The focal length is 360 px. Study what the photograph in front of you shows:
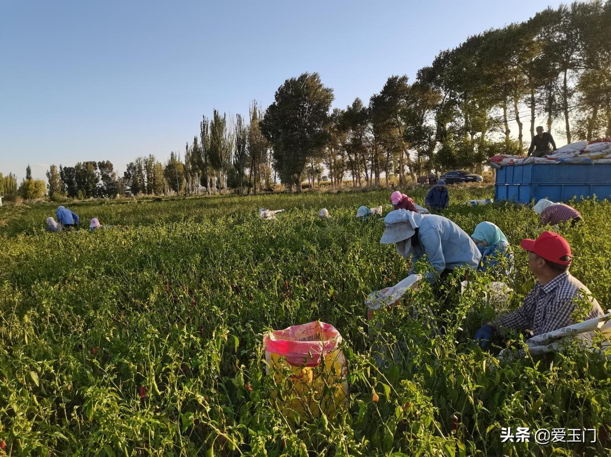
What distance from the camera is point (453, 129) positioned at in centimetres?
2397

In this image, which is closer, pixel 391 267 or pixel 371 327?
pixel 371 327

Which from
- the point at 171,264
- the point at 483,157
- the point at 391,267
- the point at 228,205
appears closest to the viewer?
the point at 391,267

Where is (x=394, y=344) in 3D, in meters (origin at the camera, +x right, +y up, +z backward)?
(0.62, -0.81, -2.51)

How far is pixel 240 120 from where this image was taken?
43062mm

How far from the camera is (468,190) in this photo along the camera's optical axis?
1819cm

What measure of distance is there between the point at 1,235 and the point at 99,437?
11.7m

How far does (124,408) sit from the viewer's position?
5.52 ft

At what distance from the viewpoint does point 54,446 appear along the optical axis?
6.89 ft

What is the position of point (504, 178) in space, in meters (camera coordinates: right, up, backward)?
(5.80, 1.45, -10.52)

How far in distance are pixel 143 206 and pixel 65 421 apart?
60.7ft

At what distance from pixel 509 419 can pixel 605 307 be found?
84.3 inches

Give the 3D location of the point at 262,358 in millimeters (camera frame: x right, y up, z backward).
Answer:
(-295, -899, -2498)

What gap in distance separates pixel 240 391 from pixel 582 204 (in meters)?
8.16

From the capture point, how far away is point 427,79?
27.5 m

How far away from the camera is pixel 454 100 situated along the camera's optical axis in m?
25.2

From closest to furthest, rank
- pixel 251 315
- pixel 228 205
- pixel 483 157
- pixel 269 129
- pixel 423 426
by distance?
pixel 423 426, pixel 251 315, pixel 228 205, pixel 483 157, pixel 269 129

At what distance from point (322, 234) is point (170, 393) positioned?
4575 mm

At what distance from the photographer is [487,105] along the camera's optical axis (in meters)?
23.8

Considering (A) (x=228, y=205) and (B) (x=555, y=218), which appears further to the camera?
(A) (x=228, y=205)

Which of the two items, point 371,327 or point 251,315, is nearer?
point 371,327

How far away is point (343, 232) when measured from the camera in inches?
255

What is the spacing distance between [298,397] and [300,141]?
99.3 feet
